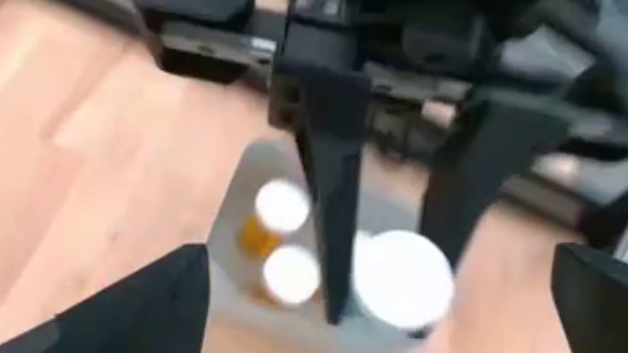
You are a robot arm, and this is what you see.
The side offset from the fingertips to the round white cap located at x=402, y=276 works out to 8 mm right.
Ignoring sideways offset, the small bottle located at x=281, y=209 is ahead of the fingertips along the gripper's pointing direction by 350 mm.
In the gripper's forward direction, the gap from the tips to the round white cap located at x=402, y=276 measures 40 mm.
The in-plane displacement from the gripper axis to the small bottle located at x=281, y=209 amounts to 53 mm left and 141 mm down.
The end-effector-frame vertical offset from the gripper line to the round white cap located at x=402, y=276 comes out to 24 mm down.
